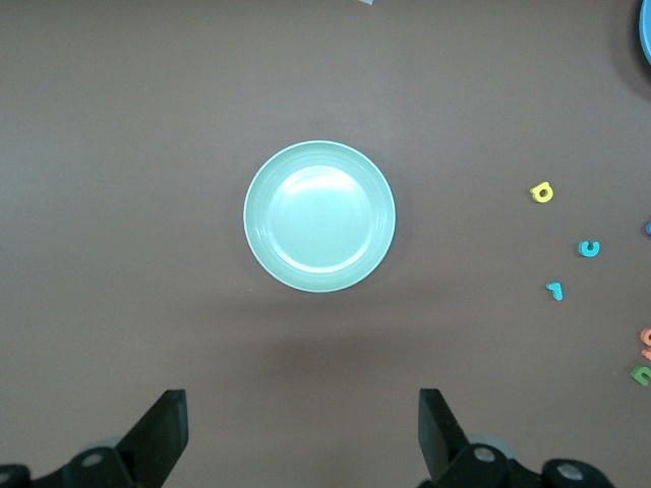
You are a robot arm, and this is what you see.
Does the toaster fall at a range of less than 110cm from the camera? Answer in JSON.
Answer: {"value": null}
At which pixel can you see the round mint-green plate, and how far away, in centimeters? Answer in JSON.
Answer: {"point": [318, 216], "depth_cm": 53.1}
